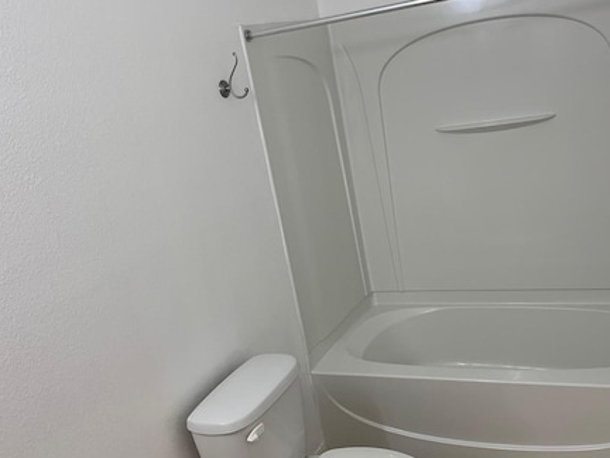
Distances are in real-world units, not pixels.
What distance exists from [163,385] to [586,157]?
1865mm

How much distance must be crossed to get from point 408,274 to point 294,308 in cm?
78

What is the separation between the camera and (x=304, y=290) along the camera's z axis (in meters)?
2.66

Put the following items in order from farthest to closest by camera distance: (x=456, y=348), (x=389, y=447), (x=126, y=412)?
(x=456, y=348) > (x=389, y=447) > (x=126, y=412)

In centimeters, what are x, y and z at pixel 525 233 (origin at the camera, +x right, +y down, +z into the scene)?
(97, 2, 286)

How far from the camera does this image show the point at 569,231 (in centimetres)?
277

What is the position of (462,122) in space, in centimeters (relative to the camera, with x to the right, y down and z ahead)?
(68, -46, 284)

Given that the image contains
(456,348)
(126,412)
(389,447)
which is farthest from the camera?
(456,348)

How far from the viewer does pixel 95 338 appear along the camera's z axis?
1663 mm

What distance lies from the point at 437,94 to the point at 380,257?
2.69ft

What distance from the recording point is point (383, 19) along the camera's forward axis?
287cm

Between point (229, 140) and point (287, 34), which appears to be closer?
point (229, 140)

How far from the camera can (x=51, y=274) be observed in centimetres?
156

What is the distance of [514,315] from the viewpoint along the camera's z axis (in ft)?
9.51

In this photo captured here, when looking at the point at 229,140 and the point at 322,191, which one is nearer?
the point at 229,140

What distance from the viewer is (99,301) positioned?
1.68m

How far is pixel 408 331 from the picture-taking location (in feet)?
9.95

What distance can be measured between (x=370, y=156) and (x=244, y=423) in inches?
61.4

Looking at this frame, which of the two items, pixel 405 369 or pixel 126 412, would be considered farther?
pixel 405 369

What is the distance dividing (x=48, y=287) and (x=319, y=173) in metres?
1.50

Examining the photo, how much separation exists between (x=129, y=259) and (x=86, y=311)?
196 millimetres

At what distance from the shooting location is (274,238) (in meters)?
2.48

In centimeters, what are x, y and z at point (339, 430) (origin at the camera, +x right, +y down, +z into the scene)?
(14, 80, 266)
